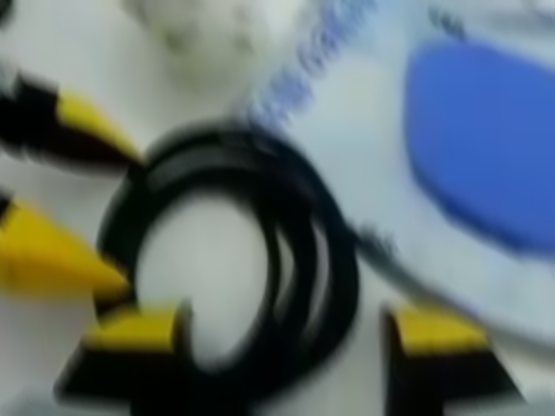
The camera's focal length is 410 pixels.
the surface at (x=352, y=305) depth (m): 0.126
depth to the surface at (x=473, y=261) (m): 0.116
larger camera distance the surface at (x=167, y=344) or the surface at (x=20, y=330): surface at (x=20, y=330)
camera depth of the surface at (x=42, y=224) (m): 0.119
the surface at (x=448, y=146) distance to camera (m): 0.132
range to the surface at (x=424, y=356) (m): 0.086
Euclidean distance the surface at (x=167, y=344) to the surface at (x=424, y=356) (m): 0.059
